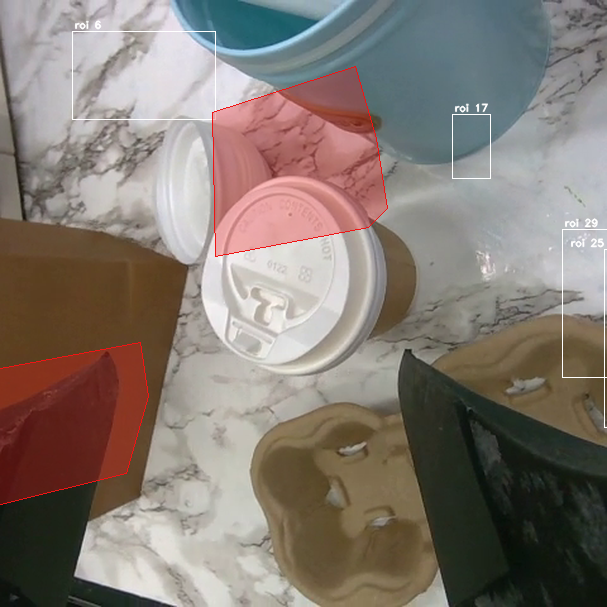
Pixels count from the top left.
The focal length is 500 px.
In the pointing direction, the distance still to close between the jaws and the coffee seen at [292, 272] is 3 inches.
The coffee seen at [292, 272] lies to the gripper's right.
